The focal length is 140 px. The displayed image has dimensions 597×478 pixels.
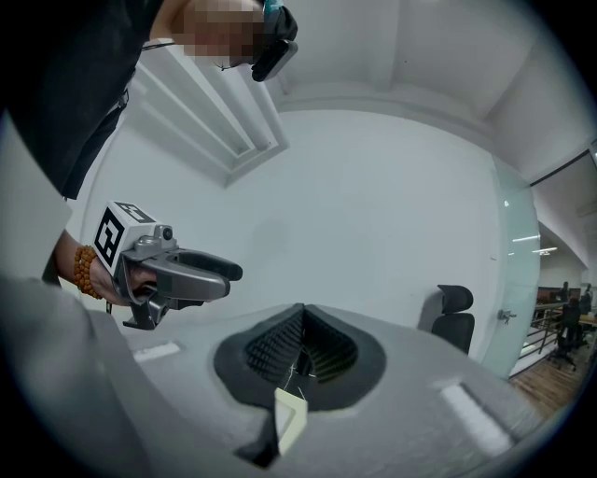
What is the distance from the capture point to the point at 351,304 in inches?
31.45

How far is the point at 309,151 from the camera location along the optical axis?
107.6 centimetres

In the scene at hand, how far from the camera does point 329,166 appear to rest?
1.01 meters

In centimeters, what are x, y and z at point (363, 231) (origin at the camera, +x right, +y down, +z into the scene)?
(40.2, -2.0, 87.0)

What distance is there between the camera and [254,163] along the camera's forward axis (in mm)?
1178

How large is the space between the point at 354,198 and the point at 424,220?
52.7 cm

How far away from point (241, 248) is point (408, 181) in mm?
1355

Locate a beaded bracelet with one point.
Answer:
(82, 272)

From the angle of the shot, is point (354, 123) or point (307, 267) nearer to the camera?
point (307, 267)

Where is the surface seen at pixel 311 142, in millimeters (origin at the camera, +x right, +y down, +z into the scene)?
(85, -792, 1093)

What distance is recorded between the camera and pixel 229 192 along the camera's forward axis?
1.18 m

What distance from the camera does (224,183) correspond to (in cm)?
120.2

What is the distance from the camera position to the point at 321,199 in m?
0.97

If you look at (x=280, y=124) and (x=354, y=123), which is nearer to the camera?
(x=280, y=124)

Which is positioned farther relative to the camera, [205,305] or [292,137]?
[292,137]

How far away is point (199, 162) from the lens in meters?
0.91

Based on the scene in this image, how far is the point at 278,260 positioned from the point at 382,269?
27.06 inches

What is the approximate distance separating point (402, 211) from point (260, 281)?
3.598 ft
